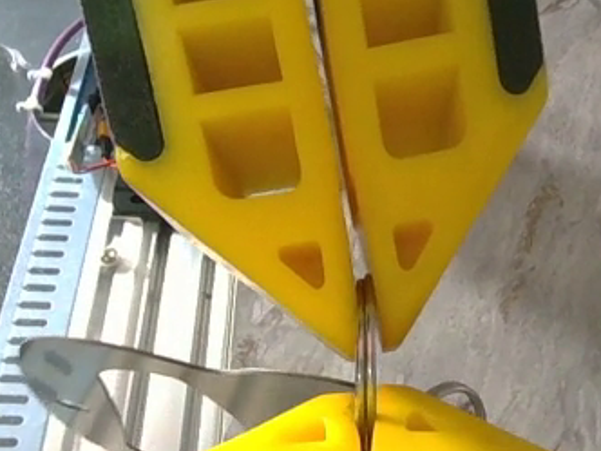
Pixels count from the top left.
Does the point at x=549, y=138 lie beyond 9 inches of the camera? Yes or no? yes
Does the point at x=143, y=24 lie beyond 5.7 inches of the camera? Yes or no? no
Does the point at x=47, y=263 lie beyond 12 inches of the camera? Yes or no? yes
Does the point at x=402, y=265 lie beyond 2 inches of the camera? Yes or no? yes
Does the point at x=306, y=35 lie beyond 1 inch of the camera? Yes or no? yes
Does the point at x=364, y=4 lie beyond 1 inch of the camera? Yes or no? yes
